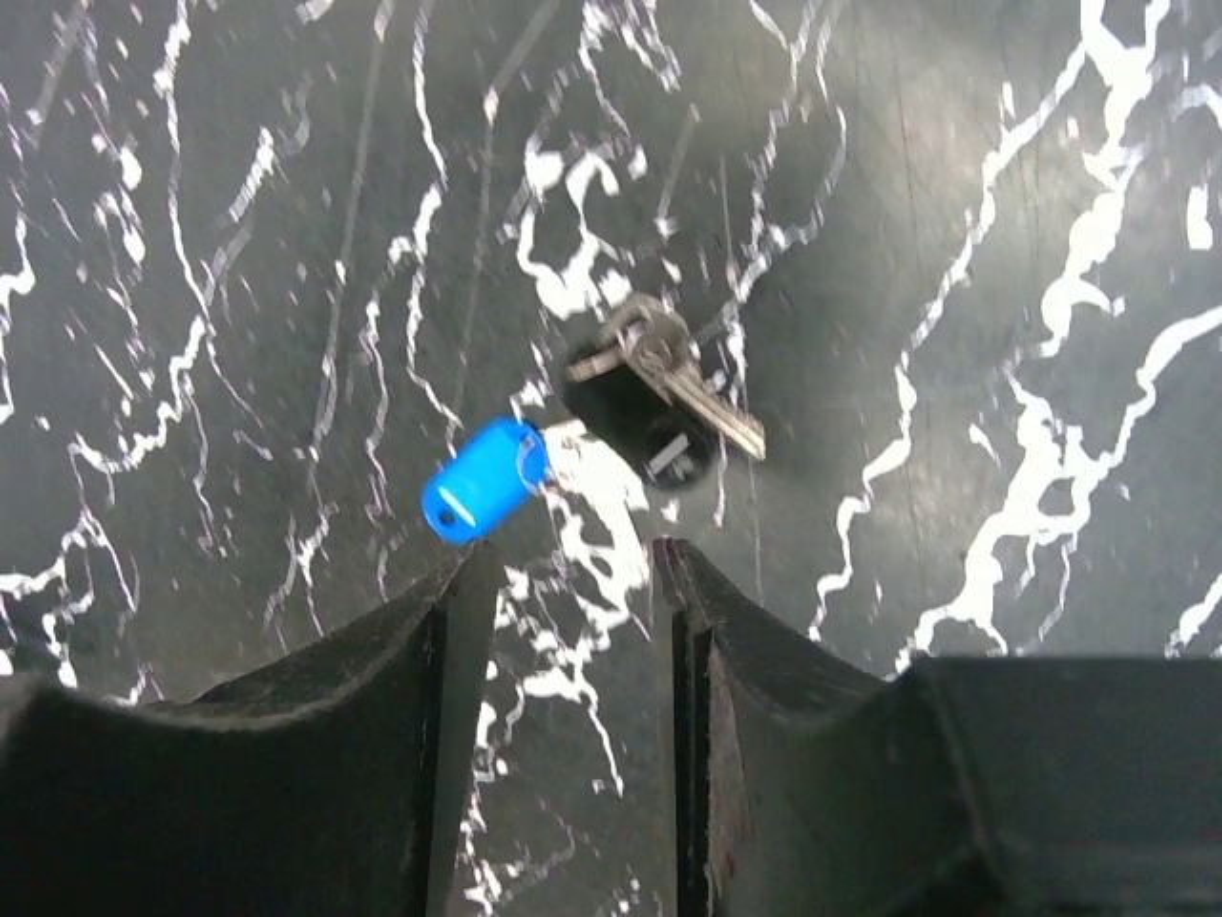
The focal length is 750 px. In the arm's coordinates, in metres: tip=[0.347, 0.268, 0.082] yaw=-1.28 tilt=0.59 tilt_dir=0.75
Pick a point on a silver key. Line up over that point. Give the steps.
Silver key: pixel (646, 339)
Where the gripper would land: (640, 453)
Error right in the image: about 0.000 m
Error up in the image: about 0.030 m
Image right, in the arm's axes = (cos(yaw), sin(yaw)) = (cos(-1.28), sin(-1.28)) = (0.287, -0.958)
Image up, in the arm's axes = (-sin(yaw), cos(yaw)) = (0.958, 0.287)
Move = error right * image right + error up * image up = 0.000 * (0.287, -0.958) + 0.030 * (0.958, 0.287) = (0.029, 0.009) m
New position = tip + move = (0.347, 0.268) + (0.029, 0.009) = (0.376, 0.277) m
Length of the move = sqrt(0.029^2 + 0.009^2) = 0.030 m
Lined up before moving (within 0.02 m)? 0.030 >= 0.02, so no
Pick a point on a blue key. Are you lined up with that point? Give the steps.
Blue key: pixel (503, 467)
Where the gripper would land: (640, 453)
Error right in the image: about -0.040 m
Error up in the image: about -0.008 m
Image right, in the arm's axes = (cos(yaw), sin(yaw)) = (cos(-1.28), sin(-1.28)) = (0.287, -0.958)
Image up, in the arm's axes = (-sin(yaw), cos(yaw)) = (0.958, 0.287)
Move = error right * image right + error up * image up = -0.040 * (0.287, -0.958) + (-0.008) * (0.958, 0.287) = (-0.019, 0.036) m
New position = tip + move = (0.347, 0.268) + (-0.019, 0.036) = (0.328, 0.304) m
Length of the move = sqrt((-0.019)^2 + 0.036^2) = 0.041 m
Lined up (within 0.02 m)? 0.041 >= 0.02, so no
